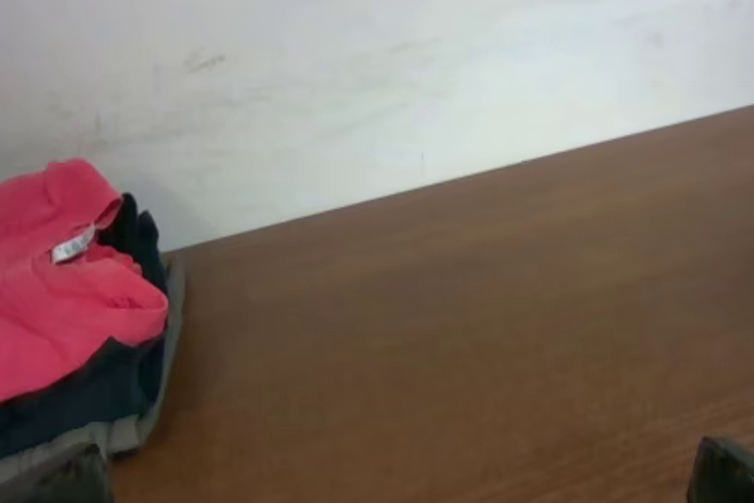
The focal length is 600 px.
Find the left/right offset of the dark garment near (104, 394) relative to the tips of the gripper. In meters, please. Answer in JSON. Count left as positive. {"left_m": 0.178}
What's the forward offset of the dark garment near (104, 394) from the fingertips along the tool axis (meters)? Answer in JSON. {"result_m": 0.211}
